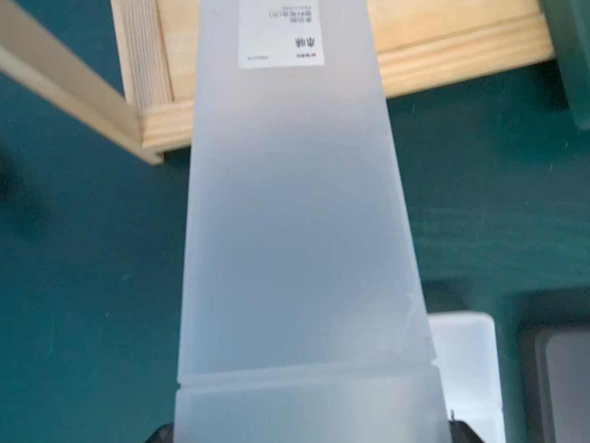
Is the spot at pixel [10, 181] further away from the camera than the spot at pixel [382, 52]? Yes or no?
yes
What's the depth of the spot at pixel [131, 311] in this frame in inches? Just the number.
8
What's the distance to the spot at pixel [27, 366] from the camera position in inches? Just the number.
8
